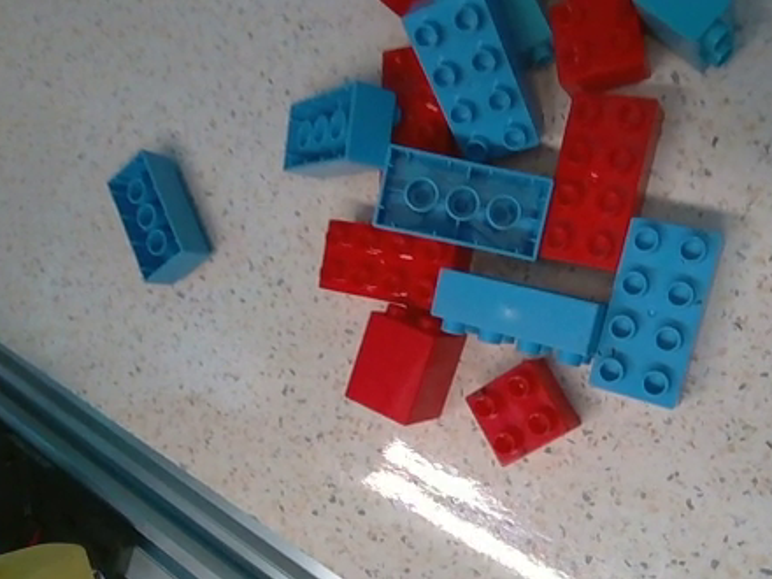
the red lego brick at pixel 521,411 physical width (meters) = 0.035
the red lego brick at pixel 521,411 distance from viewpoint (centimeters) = 26.5
